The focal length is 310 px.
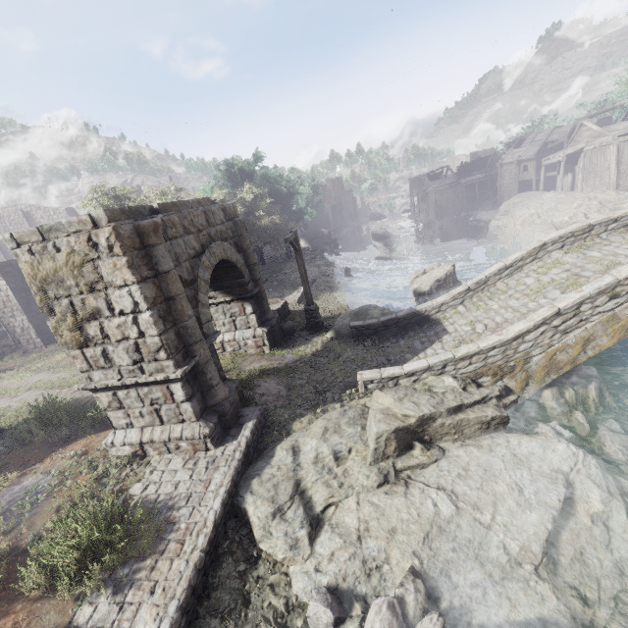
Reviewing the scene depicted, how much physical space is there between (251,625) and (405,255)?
3826cm

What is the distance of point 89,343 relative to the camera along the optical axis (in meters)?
7.43

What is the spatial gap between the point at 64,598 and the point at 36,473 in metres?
4.51

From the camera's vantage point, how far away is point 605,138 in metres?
32.5

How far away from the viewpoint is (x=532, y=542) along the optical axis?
234 inches

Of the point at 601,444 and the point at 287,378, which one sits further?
the point at 287,378

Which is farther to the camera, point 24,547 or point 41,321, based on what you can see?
point 41,321

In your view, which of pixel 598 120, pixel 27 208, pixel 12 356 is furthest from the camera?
pixel 598 120

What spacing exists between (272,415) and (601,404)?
1001 cm

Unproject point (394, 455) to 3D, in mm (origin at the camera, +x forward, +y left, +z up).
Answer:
(7477, -1928, -3376)

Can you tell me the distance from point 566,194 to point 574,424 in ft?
110

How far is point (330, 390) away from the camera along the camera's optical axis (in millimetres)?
10227

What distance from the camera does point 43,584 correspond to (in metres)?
5.42

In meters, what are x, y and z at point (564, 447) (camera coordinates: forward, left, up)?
(7.27, -5.80, -3.10)

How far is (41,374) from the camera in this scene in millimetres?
15781

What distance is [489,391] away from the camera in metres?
8.70

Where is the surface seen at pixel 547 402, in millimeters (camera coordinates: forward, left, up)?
(9367, -6952, -2649)

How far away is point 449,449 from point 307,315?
8.83m

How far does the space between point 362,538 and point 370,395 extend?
3953 millimetres

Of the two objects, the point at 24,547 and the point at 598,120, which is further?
the point at 598,120

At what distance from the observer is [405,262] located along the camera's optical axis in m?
34.6

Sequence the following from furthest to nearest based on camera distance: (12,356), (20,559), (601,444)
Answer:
(12,356) → (601,444) → (20,559)

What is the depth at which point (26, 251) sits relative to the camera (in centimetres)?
667
